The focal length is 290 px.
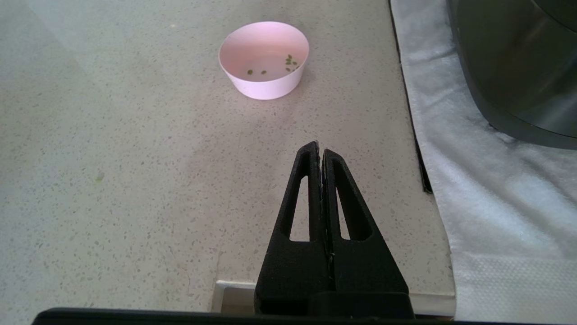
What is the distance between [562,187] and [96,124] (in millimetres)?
582

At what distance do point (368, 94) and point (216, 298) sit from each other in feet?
1.062

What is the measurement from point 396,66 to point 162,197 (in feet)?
1.244

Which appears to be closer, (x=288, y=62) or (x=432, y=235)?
(x=432, y=235)

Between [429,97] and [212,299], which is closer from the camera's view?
[212,299]

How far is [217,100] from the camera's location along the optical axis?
419mm

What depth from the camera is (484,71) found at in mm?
292

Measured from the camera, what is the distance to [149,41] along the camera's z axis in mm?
494

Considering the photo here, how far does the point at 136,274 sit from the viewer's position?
0.302 metres

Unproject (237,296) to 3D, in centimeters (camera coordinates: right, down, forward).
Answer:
(-5.1, 12.7, 28.8)

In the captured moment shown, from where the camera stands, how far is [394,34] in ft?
1.582

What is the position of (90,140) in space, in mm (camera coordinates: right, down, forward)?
(-268, -37, 393)

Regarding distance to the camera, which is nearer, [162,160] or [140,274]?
[140,274]

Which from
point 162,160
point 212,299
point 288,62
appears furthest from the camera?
point 288,62

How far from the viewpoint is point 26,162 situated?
0.380 m

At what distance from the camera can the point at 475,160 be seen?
34.4cm

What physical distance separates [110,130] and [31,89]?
6.95 inches

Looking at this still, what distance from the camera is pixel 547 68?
0.828ft

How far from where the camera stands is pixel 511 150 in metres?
0.347

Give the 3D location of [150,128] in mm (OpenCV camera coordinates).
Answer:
(-189, -53, 397)

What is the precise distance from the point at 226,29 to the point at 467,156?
1.386 feet

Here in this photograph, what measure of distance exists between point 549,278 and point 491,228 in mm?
62

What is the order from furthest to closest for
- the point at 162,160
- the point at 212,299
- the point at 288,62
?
1. the point at 288,62
2. the point at 162,160
3. the point at 212,299
